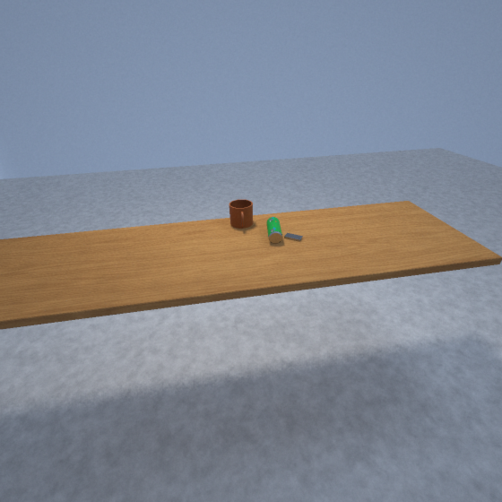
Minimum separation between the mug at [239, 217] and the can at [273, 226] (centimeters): 7.0 cm
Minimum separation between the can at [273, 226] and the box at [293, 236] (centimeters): 1.4 cm
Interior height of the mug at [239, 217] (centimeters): 8.7 cm
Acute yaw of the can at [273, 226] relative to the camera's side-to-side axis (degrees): 89°
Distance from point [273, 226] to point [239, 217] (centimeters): 16.1 cm
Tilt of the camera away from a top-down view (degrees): 59°
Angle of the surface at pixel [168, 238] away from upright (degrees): 90°
